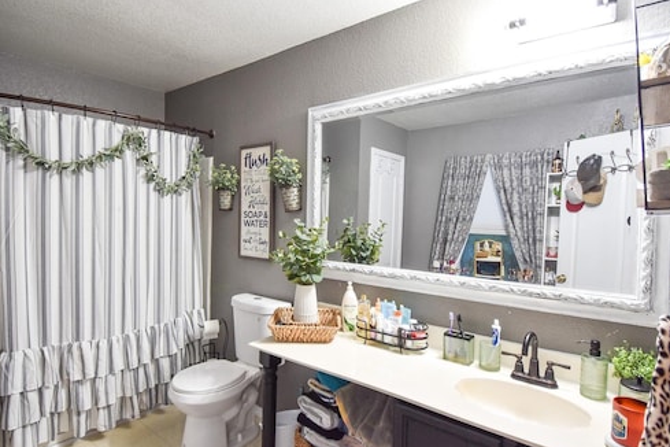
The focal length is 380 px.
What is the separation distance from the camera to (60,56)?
2336 millimetres

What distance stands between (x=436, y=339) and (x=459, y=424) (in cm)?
55

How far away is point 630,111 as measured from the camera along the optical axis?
1401 millimetres

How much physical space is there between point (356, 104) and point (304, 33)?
546 mm

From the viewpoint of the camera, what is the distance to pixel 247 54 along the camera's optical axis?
2.37 m

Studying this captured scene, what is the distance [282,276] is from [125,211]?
1.08m

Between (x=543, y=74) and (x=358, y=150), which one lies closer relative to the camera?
(x=543, y=74)

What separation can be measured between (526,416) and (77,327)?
230cm

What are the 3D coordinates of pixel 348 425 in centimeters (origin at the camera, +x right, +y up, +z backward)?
(5, -84, -159)

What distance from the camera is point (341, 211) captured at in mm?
2109

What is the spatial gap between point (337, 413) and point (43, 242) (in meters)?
1.82

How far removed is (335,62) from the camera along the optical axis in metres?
2.13

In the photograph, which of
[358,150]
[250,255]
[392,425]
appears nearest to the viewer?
[392,425]

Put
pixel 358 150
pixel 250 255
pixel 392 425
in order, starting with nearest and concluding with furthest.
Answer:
pixel 392 425 → pixel 358 150 → pixel 250 255

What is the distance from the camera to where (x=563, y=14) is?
4.95 feet

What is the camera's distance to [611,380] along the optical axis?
144cm

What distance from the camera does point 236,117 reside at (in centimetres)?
261

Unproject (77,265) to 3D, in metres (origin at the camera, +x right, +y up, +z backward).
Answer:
(-1.52, -0.25, -2.07)

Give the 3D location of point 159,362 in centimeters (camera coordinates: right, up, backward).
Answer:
(-119, -94, -243)

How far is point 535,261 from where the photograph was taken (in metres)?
1.57

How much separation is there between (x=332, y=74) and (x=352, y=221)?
839 millimetres

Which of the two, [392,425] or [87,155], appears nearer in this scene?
[392,425]

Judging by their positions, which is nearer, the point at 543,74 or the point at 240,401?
the point at 543,74
